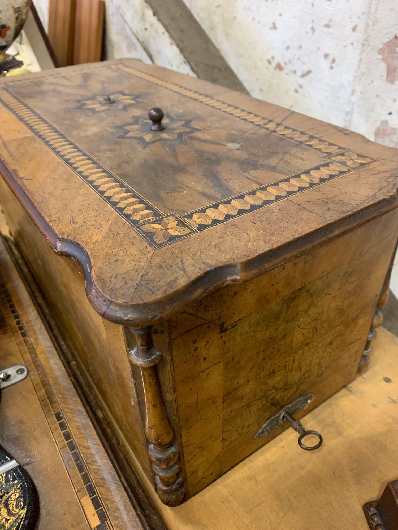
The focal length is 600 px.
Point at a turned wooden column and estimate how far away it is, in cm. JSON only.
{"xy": [157, 421], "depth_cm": 52.6}
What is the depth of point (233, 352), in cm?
54.6
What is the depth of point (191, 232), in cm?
50.1
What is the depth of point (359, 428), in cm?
67.6
